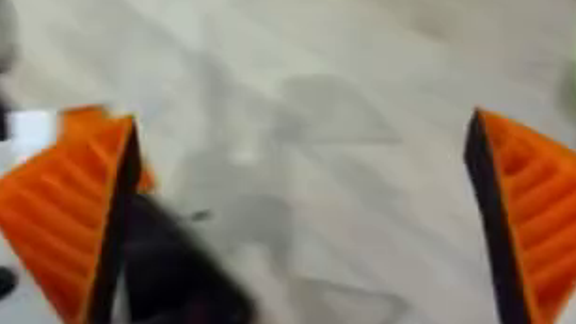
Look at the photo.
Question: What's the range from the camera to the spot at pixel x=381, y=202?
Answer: About 0.423 m.

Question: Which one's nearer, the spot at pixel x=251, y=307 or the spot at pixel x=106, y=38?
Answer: It's the spot at pixel x=251, y=307.

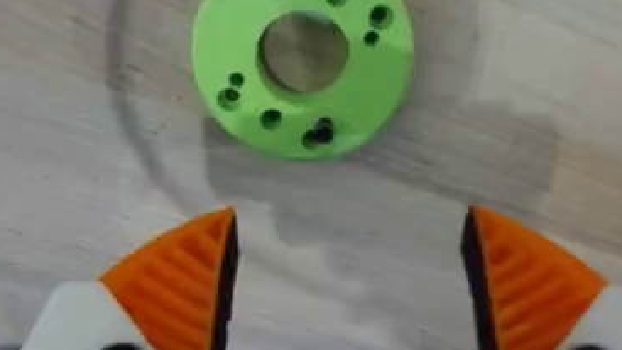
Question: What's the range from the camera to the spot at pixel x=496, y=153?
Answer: About 0.284 m.

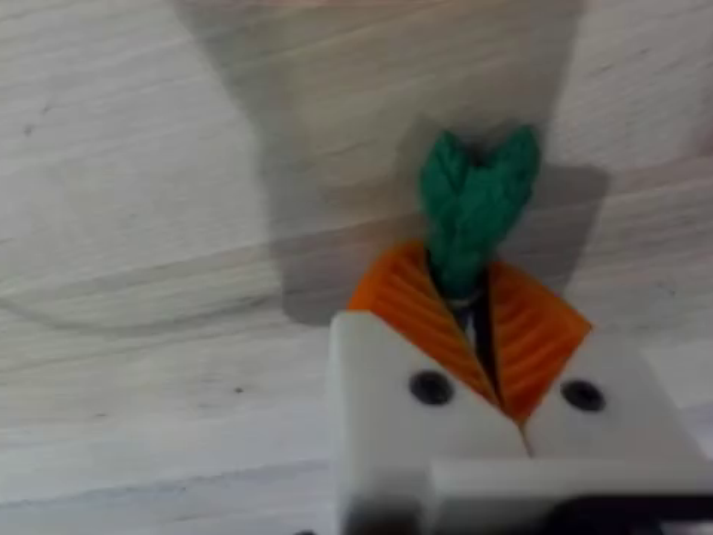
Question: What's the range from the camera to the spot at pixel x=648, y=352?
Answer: About 0.226 m.

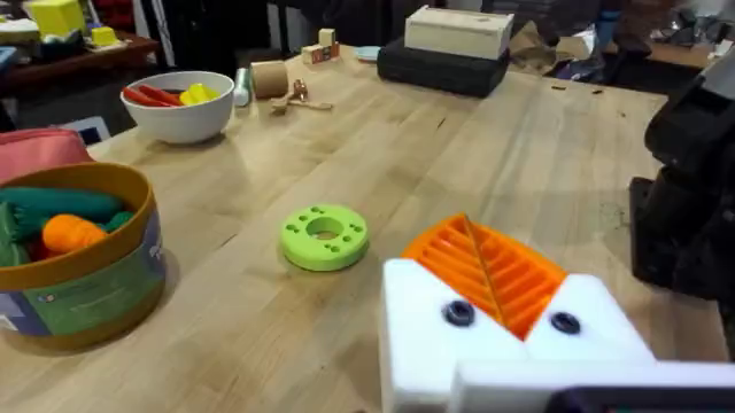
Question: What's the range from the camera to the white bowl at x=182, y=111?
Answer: About 0.543 m.

